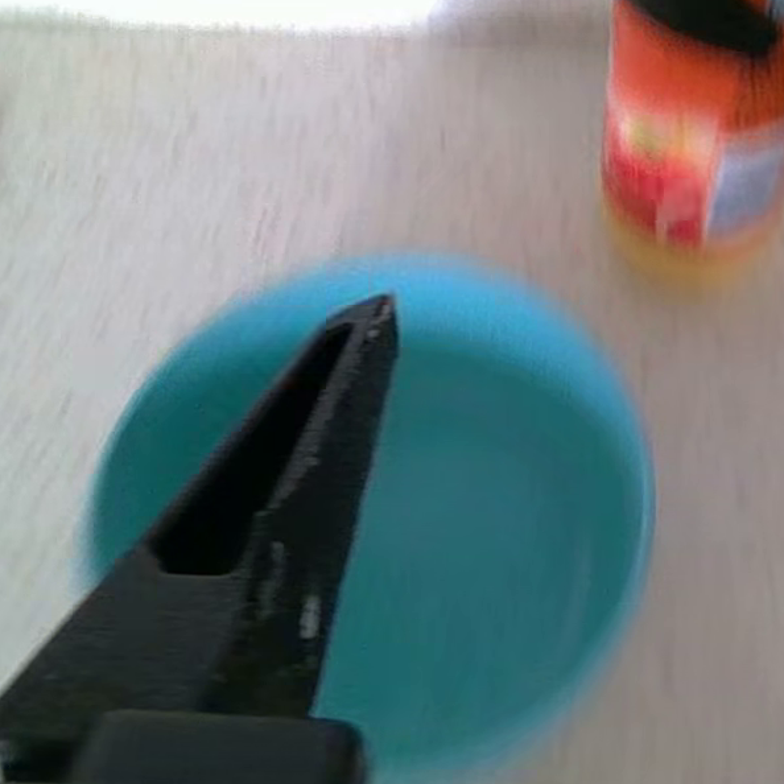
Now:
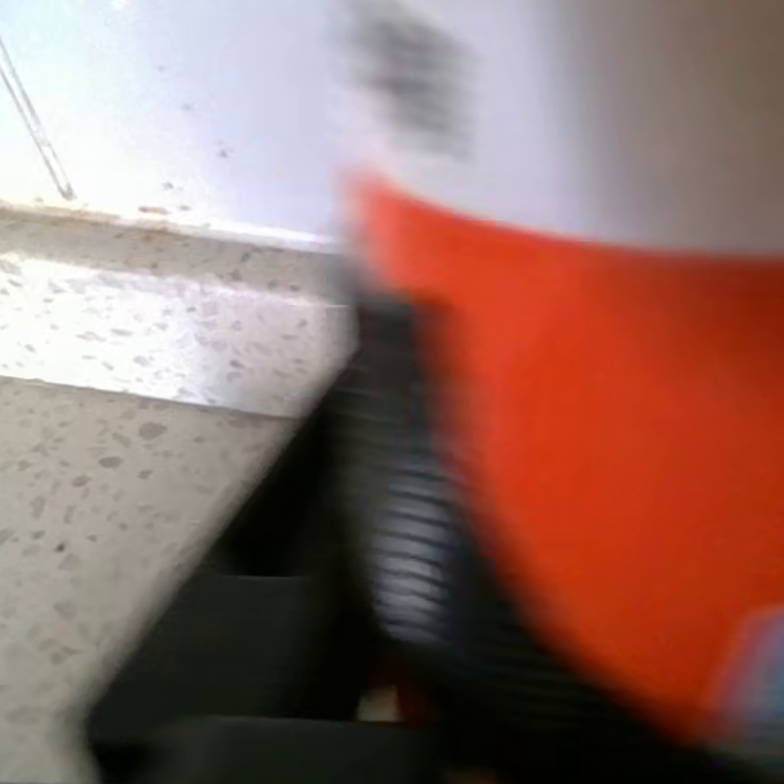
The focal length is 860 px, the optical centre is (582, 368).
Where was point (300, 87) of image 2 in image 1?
out of view
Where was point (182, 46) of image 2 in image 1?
out of view
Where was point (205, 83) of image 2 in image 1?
out of view
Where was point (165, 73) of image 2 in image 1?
out of view
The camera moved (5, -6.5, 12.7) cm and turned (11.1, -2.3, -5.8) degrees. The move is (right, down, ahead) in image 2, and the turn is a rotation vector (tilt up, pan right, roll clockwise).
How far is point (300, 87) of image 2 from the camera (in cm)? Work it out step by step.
Same point in image 1: out of view, so can't triangulate
Depth by eye ≈ 15.9 cm
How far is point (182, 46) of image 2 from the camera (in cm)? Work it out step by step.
Same point in image 1: out of view, so can't triangulate
Depth by eye ≈ 15.6 cm
